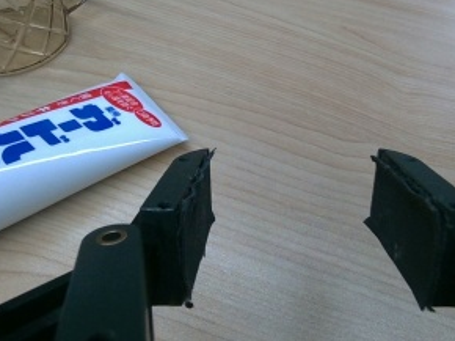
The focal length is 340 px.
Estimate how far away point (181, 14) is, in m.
0.240
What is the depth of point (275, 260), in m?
0.147
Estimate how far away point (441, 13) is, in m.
0.258
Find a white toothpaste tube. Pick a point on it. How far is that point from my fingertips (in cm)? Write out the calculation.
Where the fingertips would meet: at (289, 172), depth ≈ 11.2 cm
White toothpaste tube: at (27, 162), depth ≈ 13.7 cm
Ahead = object depth - fingertip depth = 13.7 - 11.2 = 2.5 cm
Right of the fingertips ≈ -10.4 cm
Down from the fingertips ≈ -0.2 cm
Straight-line distance = √(ahead² + right² + down²) = √(2.5² + (-10.4)² + (-0.2)²) = 10.7 cm
